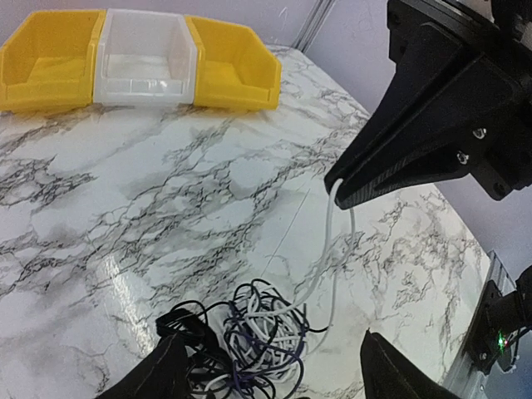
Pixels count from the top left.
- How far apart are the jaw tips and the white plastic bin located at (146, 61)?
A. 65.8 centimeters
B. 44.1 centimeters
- B
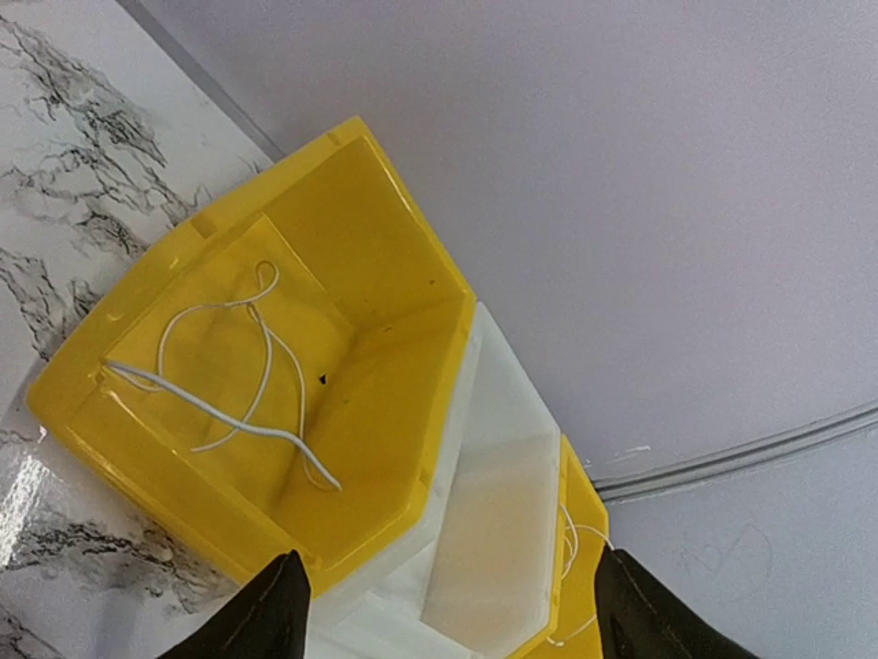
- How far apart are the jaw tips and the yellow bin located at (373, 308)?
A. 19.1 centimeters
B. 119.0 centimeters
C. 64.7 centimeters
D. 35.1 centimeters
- A
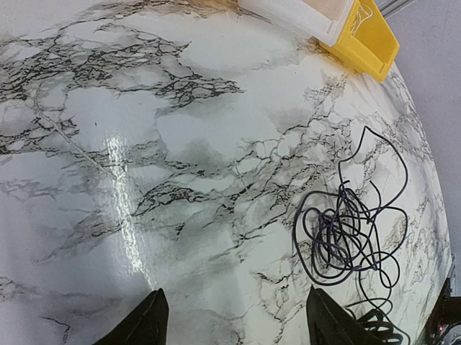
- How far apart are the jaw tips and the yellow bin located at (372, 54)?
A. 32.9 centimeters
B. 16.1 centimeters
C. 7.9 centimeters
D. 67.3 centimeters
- A
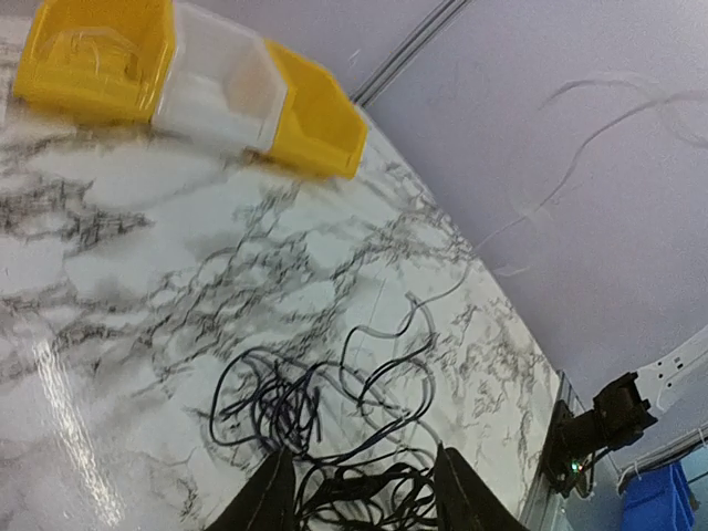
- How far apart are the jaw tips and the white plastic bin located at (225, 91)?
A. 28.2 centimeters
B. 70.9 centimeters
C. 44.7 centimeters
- C
